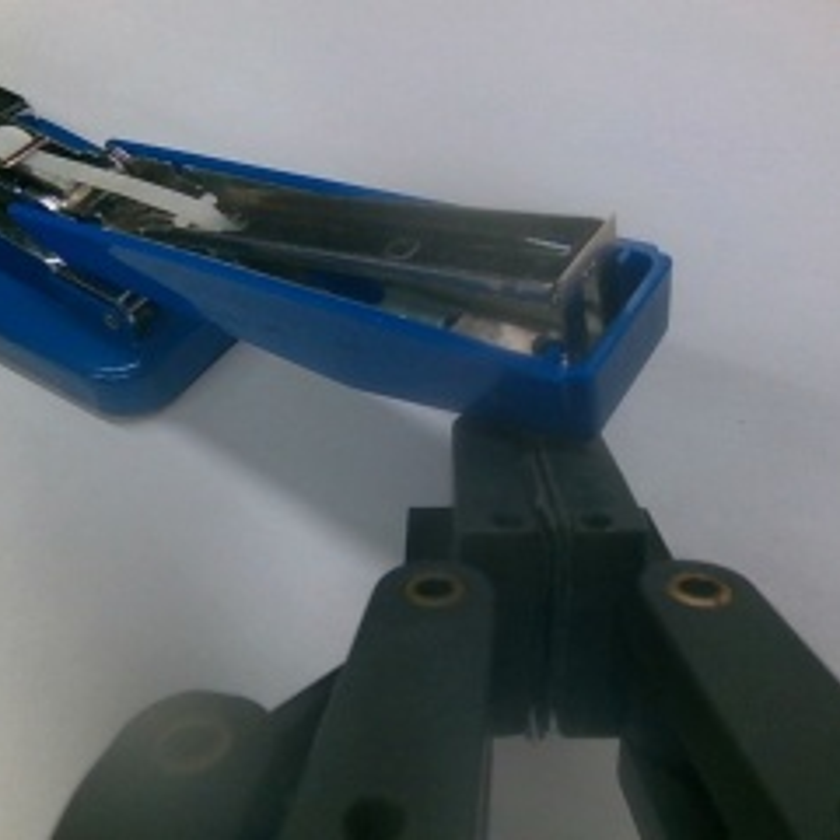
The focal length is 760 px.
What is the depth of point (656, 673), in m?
0.066
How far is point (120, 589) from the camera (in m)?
0.124
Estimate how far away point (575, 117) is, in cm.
19.9
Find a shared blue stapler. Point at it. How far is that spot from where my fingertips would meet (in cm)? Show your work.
Where the fingertips would meet: at (510, 477), depth ≈ 11.2 cm
Shared blue stapler: at (99, 257), depth ≈ 13.2 cm
Forward = object depth − fingertip depth = 13.2 − 11.2 = 2.0 cm
Right of the fingertips ≈ -7.0 cm
Down from the fingertips ≈ -3.7 cm
Straight-line distance = √(forward² + right² + down²) = √(2.0² + (-7.0)² + (-3.7)²) = 8.2 cm
